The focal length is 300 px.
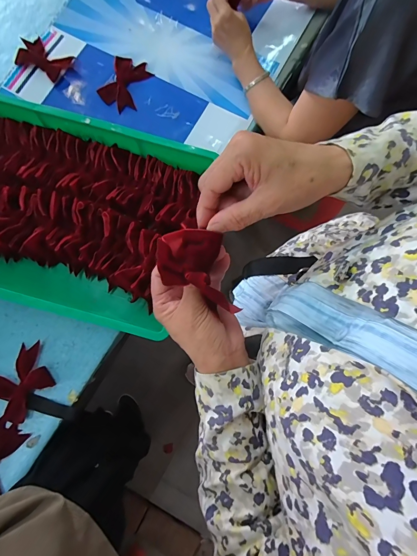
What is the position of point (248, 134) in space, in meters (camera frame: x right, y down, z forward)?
(0.030, -0.108, 0.224)

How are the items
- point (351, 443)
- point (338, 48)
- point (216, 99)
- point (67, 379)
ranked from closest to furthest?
point (351, 443)
point (338, 48)
point (67, 379)
point (216, 99)

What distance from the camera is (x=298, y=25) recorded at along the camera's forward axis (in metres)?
0.760

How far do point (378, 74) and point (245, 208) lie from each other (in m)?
0.413

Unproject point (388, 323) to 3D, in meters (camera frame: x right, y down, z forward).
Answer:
(0.117, 0.030, 0.193)

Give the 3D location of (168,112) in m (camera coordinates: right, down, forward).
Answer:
(-0.093, -0.383, 0.685)

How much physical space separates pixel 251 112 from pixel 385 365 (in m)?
0.663

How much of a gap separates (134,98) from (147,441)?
1.100 m

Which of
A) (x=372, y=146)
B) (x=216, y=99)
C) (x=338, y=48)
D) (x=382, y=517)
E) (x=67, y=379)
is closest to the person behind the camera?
(x=382, y=517)

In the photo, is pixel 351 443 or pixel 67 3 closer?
pixel 351 443

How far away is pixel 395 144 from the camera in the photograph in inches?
9.36

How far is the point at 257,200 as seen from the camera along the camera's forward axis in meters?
0.230

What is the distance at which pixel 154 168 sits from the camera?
599 millimetres

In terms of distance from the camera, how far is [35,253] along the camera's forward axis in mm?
562

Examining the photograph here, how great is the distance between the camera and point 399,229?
22.4 centimetres

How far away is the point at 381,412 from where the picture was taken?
0.548 ft

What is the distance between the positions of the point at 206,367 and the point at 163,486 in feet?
4.052

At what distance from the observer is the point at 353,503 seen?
15.3 cm

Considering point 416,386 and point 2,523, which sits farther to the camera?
point 2,523

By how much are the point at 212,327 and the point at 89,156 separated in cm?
51.9

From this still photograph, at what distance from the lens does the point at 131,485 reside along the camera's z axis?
1.157 metres

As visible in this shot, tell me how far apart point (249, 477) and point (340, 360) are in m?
0.153

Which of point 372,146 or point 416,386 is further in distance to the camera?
point 372,146
